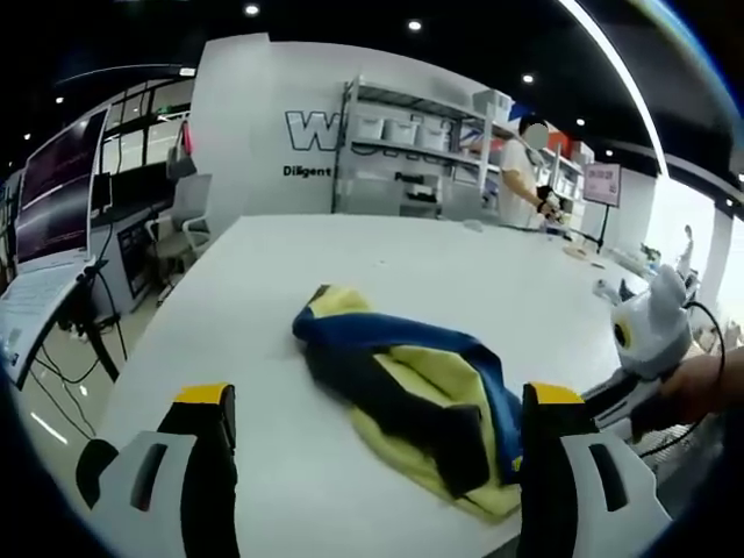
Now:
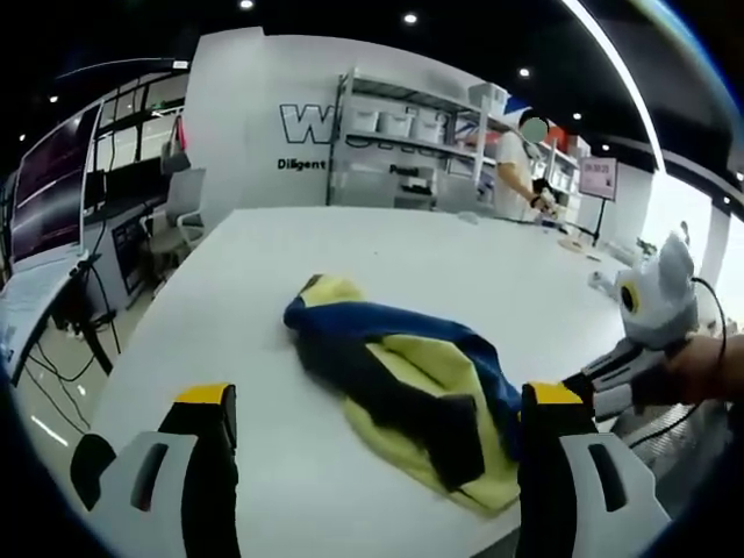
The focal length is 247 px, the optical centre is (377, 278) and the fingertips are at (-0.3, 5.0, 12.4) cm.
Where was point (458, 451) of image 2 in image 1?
[464, 459]
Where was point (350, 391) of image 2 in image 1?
[358, 400]
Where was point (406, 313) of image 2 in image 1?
[413, 323]
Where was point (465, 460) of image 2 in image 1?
[470, 469]
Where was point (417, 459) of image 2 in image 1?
[424, 467]
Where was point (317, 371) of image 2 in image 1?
[326, 381]
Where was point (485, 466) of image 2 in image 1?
[489, 474]
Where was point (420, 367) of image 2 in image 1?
[427, 378]
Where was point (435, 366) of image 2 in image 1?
[442, 377]
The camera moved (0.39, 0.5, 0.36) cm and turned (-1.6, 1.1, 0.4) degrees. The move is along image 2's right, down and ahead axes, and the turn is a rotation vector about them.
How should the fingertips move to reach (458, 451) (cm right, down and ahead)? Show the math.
In image 1: (464, 459)
Lens distortion: too large to triangulate
Estimated depth ≈ 15.7 cm
Right of the camera ≈ 6.5 cm
Down from the camera ≈ 14.0 cm
Offset = (right, down, depth) - fingertips = (6.5, 14.0, 15.7) - (-0.3, 5.0, 12.4) = (6.8, 9.0, 3.3) cm
Between the fingers? no
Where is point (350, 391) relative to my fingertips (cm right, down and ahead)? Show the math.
In image 1: (358, 400)
Lens distortion: small
Corrected for the turn = (358, 400) rotated by (1.6, -1.1, -0.4) degrees = (354, 392)
Shift in x = 354 - 350 = 4 px, too small to triangulate
Estimated depth ≈ 21.3 cm
Right of the camera ≈ -2.6 cm
Down from the camera ≈ 10.5 cm
Offset = (right, down, depth) - fingertips = (-2.6, 10.5, 21.3) - (-0.3, 5.0, 12.4) = (-2.3, 5.5, 8.9) cm
Between the fingers? no
